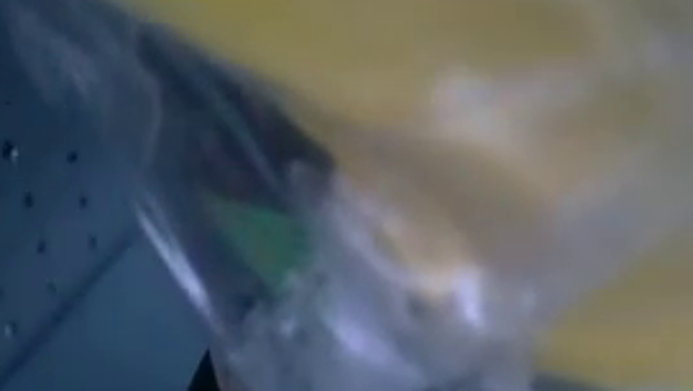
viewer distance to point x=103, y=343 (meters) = 0.341
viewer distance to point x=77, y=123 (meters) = 0.320
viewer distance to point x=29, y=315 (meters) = 0.330
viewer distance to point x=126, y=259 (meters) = 0.372
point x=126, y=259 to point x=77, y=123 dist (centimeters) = 7.6
